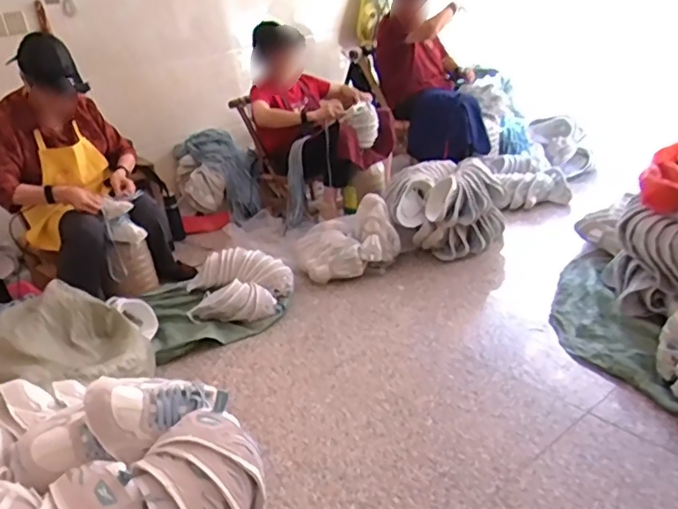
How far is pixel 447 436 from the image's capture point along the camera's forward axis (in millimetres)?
1313

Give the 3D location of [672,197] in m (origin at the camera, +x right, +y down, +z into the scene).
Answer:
(0.918, -0.155, 1.620)

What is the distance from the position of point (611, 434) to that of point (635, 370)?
0.788 ft

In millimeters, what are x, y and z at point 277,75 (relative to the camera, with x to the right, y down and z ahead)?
(-253, -736, 2365)

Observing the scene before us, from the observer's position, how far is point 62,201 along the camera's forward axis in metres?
1.78

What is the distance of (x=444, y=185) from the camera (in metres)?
2.06

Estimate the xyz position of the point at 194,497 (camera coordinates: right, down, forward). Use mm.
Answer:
(-165, 277, 635)

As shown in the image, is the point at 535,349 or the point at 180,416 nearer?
the point at 180,416

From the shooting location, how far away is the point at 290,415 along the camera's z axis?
142.8 cm

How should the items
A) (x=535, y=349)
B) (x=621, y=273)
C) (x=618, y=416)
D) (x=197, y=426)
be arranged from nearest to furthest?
1. (x=197, y=426)
2. (x=618, y=416)
3. (x=535, y=349)
4. (x=621, y=273)

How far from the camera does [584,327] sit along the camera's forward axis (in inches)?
64.72

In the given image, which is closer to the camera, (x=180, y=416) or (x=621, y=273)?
(x=180, y=416)

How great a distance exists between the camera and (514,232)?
2.33 metres

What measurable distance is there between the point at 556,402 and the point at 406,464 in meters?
0.42

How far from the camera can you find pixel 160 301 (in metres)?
1.97

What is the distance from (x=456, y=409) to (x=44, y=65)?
64.06 inches

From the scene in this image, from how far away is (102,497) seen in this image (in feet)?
2.06

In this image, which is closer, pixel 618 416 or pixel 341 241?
pixel 618 416

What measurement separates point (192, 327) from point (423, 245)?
92.6 centimetres

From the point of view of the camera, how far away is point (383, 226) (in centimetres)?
204.1

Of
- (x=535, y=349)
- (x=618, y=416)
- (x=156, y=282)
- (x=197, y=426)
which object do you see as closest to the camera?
(x=197, y=426)

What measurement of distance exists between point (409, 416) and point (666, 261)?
0.80 meters

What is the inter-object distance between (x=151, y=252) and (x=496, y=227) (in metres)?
1.29
